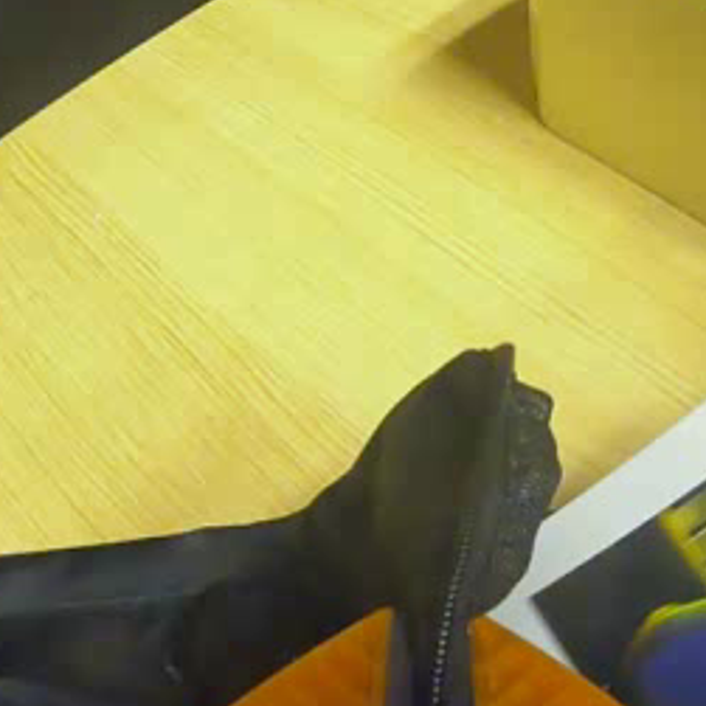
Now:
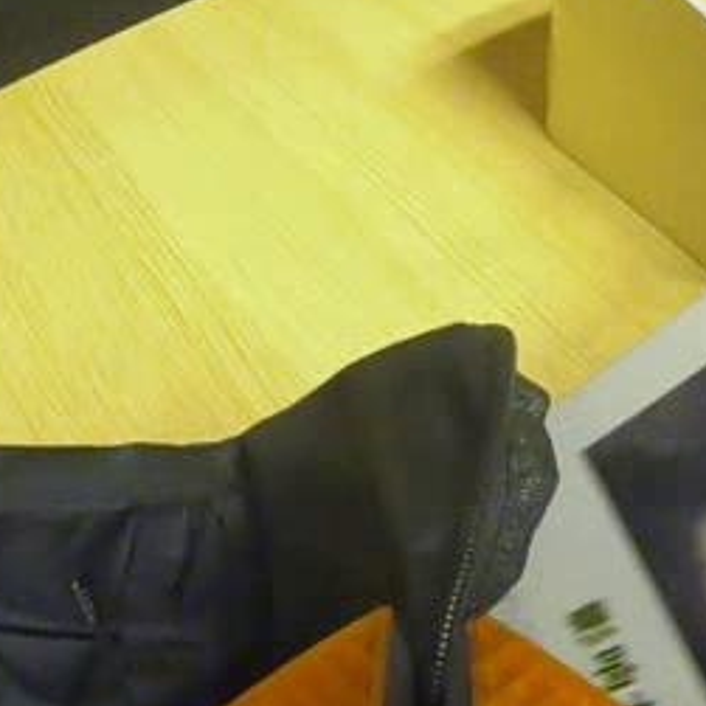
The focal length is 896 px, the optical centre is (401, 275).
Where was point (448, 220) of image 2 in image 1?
[457, 227]
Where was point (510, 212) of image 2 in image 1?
[517, 208]
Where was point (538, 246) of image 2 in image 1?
[550, 238]
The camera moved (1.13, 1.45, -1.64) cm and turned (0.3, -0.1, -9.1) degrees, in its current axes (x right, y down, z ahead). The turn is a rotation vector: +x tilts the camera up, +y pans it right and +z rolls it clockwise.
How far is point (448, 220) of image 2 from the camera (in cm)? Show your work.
Same point in image 1: (457, 227)
Lens distortion: too large to triangulate
Estimated depth: about 50.4 cm
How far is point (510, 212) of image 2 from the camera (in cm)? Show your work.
Same point in image 1: (517, 208)
Lens distortion: too large to triangulate
Estimated depth: about 50.8 cm
